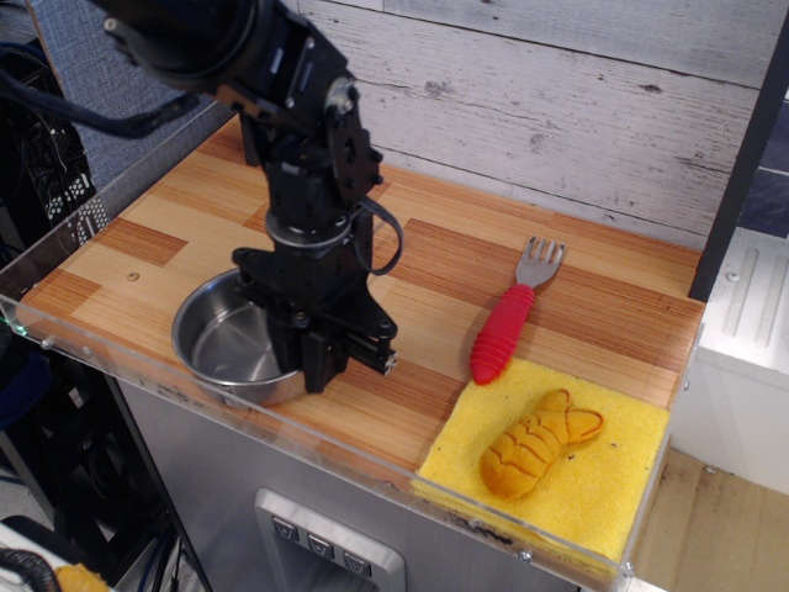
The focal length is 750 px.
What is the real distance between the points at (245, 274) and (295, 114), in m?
0.149
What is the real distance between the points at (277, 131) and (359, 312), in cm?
9.5
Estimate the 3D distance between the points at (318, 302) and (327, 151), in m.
0.077
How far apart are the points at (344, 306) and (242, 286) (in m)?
0.069
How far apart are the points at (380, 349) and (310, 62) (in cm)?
15.2
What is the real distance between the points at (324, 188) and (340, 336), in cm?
8.9
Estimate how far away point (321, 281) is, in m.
0.358
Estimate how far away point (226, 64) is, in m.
0.231
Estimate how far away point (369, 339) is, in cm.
38.2
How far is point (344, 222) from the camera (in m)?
0.349
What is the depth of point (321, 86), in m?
0.282
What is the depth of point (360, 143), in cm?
32.2
